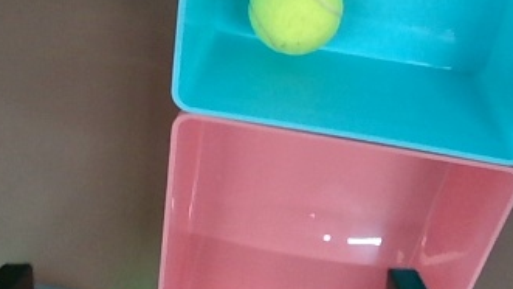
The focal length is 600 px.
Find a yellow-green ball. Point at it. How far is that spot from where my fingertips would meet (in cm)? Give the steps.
Where the fingertips would meet: pixel (215, 281), depth ≈ 16.4 cm
Yellow-green ball: pixel (296, 5), depth ≈ 39.4 cm
Ahead = object depth − fingertip depth = 39.4 − 16.4 = 23.0 cm
Right of the fingertips ≈ 3.8 cm
Down from the fingertips ≈ -9.7 cm
Total distance = √(ahead² + right² + down²) = √(23.0² + 3.8² + (-9.7)²) = 25.2 cm
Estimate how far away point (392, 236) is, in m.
0.566
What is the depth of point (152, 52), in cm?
49.4
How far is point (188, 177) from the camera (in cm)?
50.2
